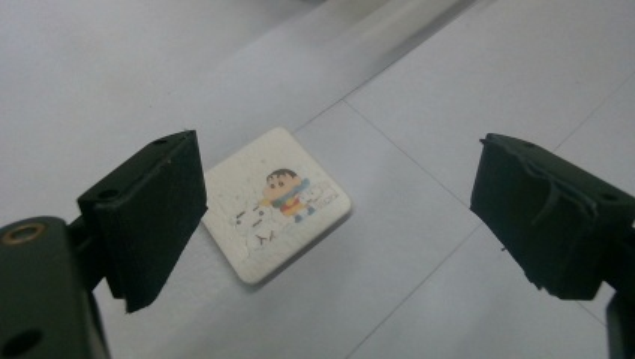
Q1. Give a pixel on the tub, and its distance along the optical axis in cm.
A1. I can't see the tub here.

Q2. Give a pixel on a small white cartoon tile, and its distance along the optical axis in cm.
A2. (276,202), 15 cm

